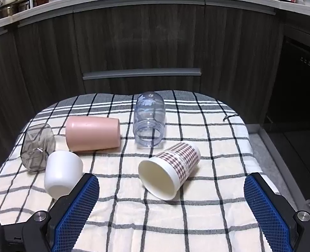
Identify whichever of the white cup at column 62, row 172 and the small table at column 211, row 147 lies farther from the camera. the small table
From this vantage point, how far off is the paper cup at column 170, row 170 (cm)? 26.6cm
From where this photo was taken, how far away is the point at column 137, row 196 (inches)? 12.0in
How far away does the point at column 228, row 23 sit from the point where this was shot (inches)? 29.3in
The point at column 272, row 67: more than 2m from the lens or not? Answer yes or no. no
